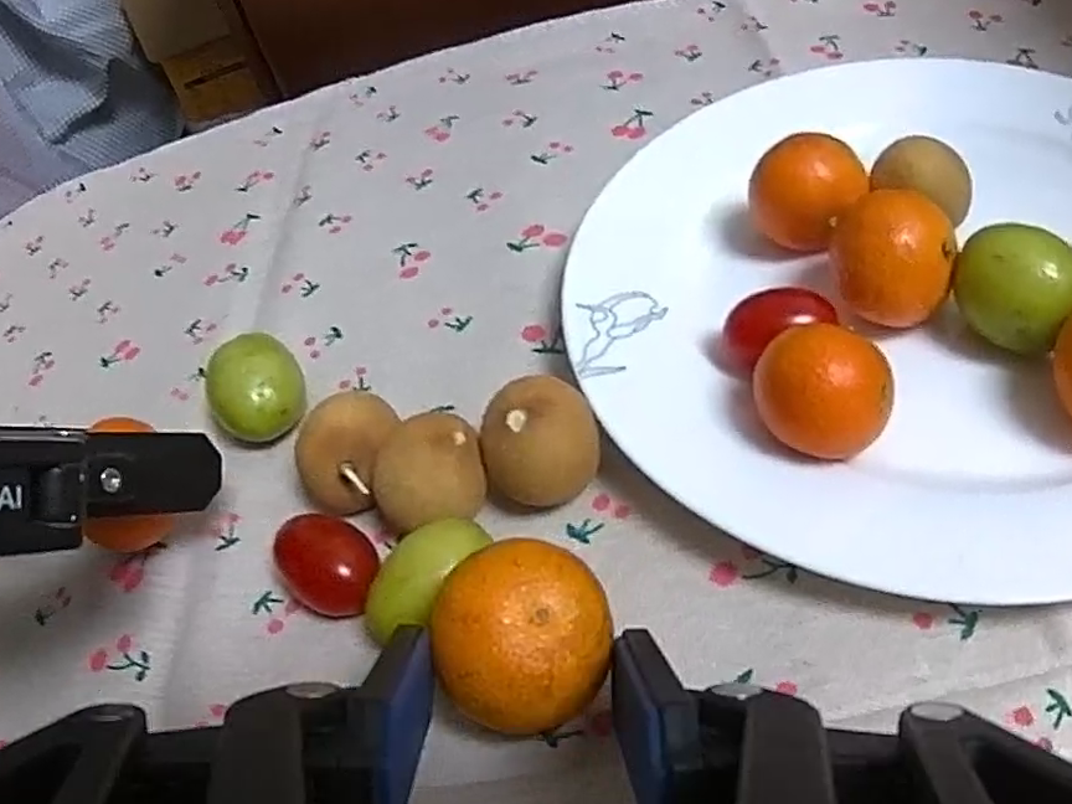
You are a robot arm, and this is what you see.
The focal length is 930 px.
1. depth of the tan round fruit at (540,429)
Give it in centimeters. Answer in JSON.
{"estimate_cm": 19.9}
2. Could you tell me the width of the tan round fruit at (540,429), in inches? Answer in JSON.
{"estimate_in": 1.0}
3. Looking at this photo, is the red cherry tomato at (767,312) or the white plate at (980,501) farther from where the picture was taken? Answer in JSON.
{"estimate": "red cherry tomato"}
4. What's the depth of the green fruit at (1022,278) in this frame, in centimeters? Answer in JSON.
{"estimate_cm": 18.2}
